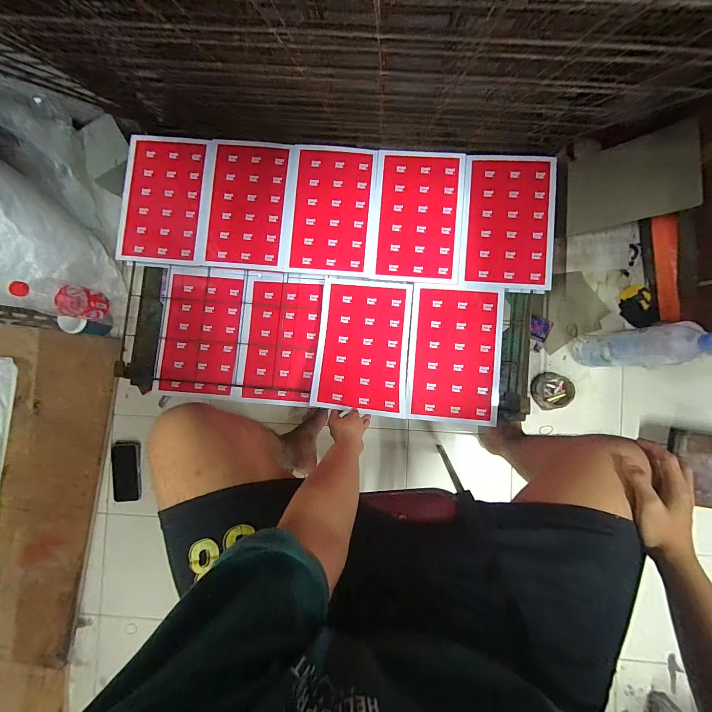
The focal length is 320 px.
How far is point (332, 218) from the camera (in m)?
0.78
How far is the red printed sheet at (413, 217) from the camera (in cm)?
77.2
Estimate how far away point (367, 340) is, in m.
0.69
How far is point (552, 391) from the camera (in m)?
0.87
